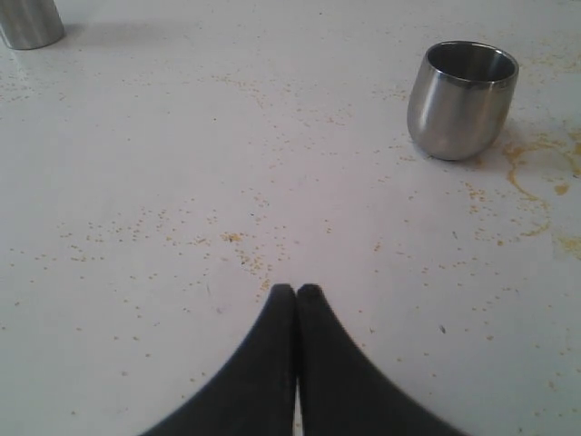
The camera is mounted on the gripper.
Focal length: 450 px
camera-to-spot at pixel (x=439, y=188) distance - 342 millimetres
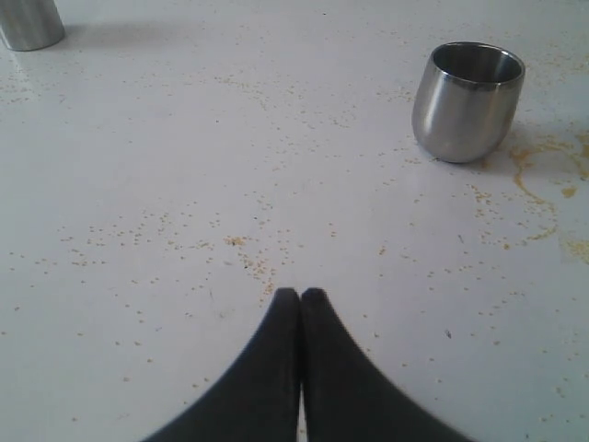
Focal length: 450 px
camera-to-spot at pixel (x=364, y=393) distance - 71 millimetres
